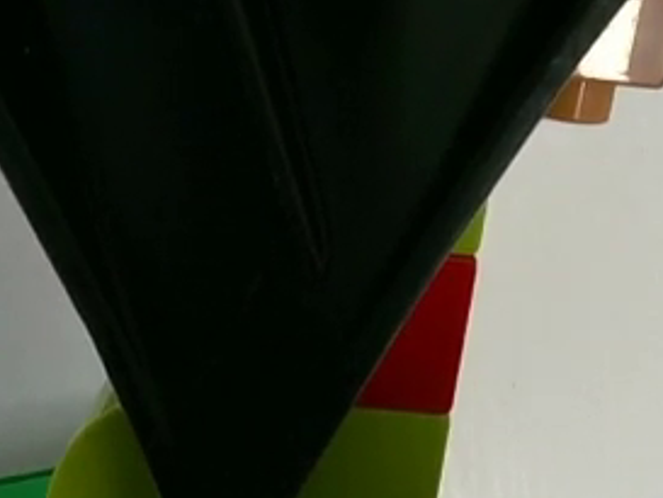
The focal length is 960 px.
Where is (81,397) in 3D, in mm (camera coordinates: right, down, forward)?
(-74, 44, 277)

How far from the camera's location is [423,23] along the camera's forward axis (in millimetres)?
87

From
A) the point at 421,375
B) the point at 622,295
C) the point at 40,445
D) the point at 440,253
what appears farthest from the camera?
the point at 622,295

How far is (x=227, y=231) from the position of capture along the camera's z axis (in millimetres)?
94

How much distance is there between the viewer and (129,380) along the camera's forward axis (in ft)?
0.326

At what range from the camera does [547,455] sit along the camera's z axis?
30.1 centimetres

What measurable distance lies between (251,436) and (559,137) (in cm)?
23.5

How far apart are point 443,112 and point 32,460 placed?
0.220 m

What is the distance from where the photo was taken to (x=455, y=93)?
3.50 inches

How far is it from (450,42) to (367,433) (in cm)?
4.9

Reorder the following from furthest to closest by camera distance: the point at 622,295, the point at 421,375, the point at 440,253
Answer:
the point at 622,295
the point at 421,375
the point at 440,253

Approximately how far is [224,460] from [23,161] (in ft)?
0.128

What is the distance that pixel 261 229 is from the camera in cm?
9.3

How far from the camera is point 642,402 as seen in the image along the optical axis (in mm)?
309

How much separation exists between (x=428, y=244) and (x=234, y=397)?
2.7cm

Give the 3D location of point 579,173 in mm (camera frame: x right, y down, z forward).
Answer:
(79, -23, 315)

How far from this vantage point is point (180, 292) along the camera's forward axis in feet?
0.317

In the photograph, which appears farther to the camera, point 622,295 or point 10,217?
point 622,295

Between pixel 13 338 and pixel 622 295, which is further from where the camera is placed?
pixel 622 295

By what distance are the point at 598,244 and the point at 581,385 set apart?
4.6cm

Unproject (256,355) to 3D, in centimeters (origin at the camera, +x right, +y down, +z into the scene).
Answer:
(-0.8, 1.1, 9.9)

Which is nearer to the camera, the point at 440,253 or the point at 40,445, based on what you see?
the point at 440,253

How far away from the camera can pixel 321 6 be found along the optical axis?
87 mm
